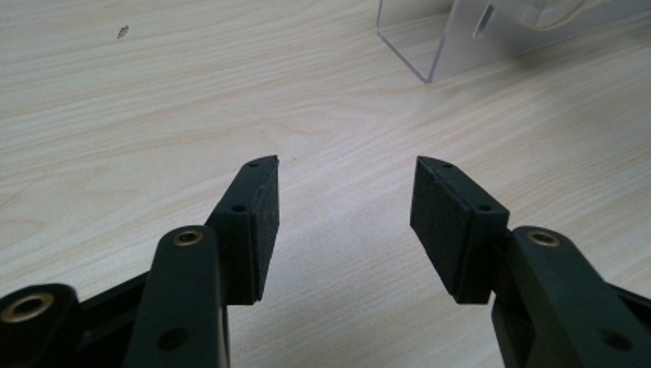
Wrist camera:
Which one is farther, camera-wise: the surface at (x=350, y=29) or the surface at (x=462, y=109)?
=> surface at (x=350, y=29)
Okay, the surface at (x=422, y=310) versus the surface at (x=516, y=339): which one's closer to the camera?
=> surface at (x=516, y=339)
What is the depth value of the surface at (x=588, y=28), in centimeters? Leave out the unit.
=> 25.3
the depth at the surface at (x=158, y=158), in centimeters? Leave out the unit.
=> 17.5
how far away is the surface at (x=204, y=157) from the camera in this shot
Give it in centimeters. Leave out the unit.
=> 17.6
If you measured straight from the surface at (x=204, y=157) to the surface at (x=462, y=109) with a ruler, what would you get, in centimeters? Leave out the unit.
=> 15.5
